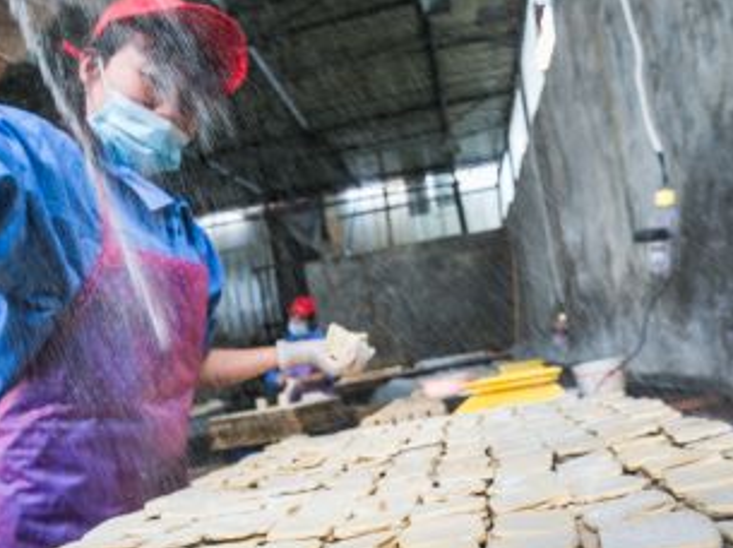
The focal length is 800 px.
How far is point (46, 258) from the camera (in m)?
0.946
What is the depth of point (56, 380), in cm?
99.9
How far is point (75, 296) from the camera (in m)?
0.988
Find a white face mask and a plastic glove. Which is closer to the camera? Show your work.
White face mask: pixel (138, 135), depth ~ 109.0 cm
Plastic glove: pixel (328, 352), depth ~ 149.9 cm
Depths: 109.0 < 149.9
Answer: white face mask
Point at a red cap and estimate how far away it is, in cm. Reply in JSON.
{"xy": [193, 18], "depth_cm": 113.7}
